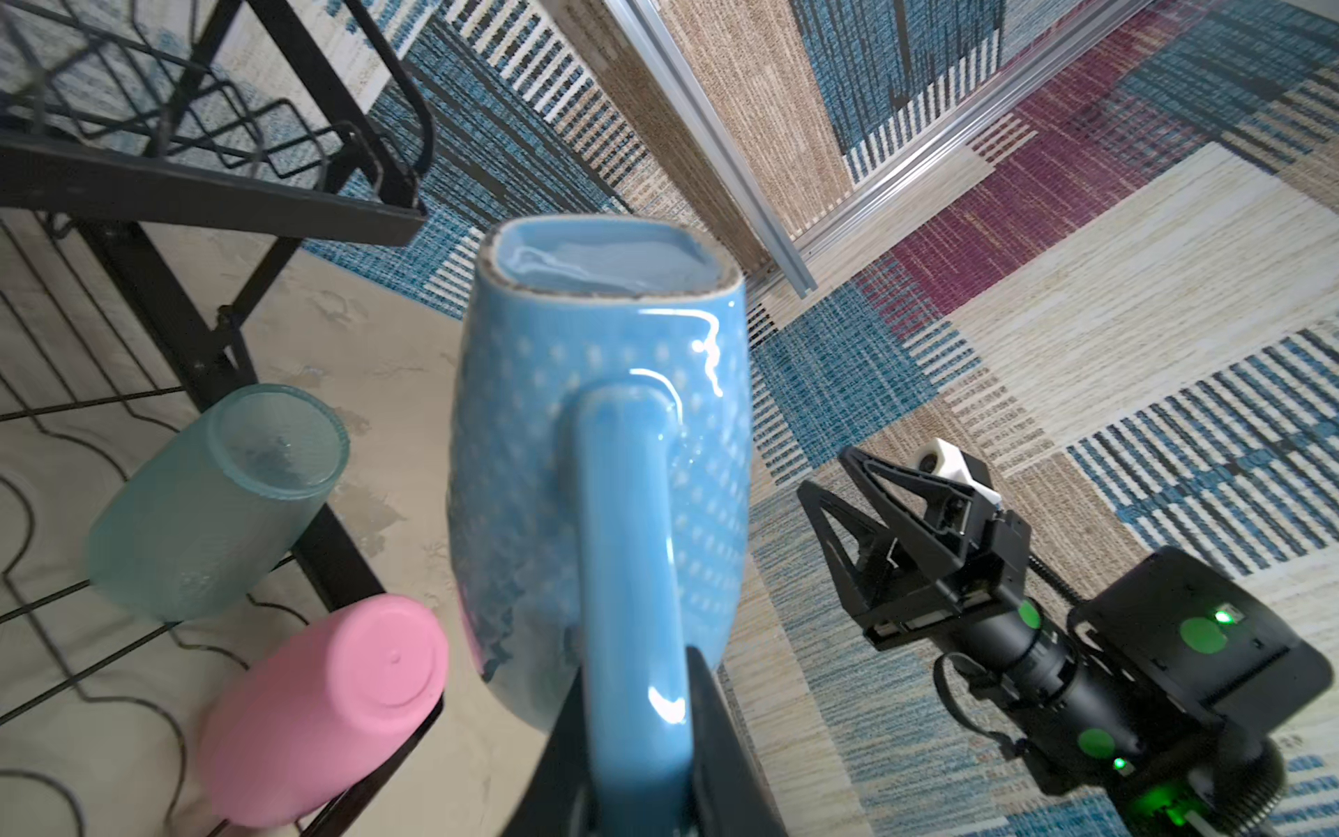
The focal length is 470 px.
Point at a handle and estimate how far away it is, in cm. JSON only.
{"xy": [616, 553], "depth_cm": 6.4}
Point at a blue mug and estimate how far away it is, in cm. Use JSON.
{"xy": [597, 350], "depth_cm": 7.1}
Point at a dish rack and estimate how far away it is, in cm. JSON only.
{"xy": [100, 393], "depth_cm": 27.6}
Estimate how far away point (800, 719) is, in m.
0.630
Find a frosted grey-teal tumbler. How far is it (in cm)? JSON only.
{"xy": [216, 507], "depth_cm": 20.0}
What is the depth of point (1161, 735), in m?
0.237
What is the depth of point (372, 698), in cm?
20.2
